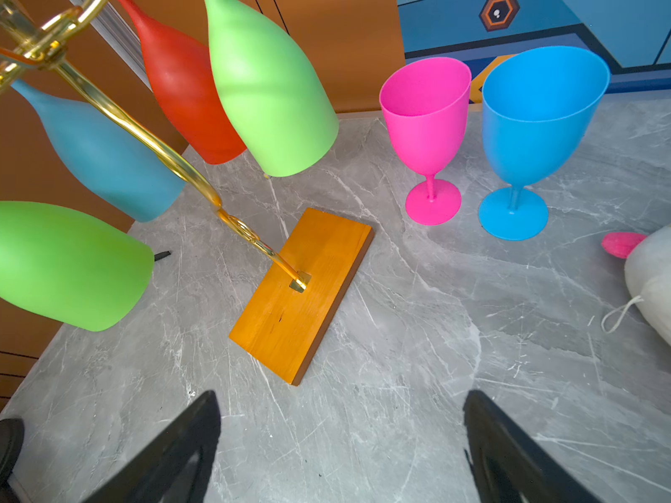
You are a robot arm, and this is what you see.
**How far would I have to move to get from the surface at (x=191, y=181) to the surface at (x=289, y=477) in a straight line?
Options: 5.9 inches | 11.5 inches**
11.5 inches

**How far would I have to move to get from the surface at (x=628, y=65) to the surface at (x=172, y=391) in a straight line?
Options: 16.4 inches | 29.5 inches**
29.5 inches

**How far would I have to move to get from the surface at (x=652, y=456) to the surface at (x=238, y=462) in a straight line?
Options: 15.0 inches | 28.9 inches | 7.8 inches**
15.0 inches

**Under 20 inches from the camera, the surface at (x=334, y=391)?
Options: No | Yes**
Yes

